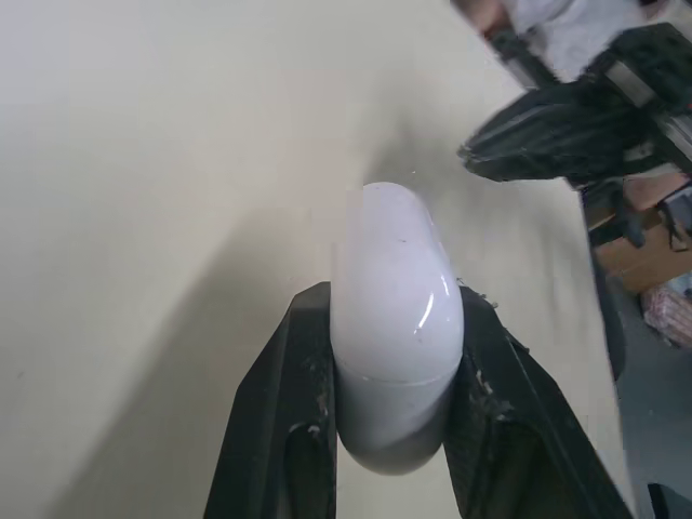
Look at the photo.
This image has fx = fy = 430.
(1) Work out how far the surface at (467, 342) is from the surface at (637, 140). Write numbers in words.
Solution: Six inches.
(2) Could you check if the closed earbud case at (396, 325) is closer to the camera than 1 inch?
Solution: No.
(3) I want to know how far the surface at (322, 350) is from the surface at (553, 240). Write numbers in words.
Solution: Thirteen inches.
